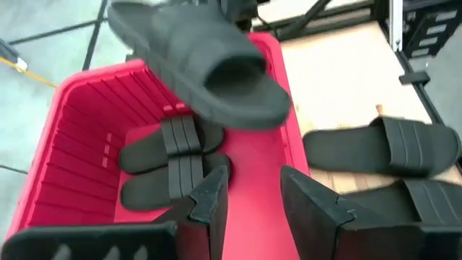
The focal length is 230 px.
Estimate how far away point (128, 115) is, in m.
0.575
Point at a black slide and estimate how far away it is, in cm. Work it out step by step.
Position in the image: (400, 147)
Opposite edges: (379, 172), (384, 117)
Size in pixels = sqrt((384 - 379)^2 + (172 - 117)^2) = 55 px
Real size ≈ 10.6 cm
Depth = focal length * real size / size in pixels = 230 * 10.6 / 55 = 44.3 cm
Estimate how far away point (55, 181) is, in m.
0.401
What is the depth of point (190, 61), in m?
0.201
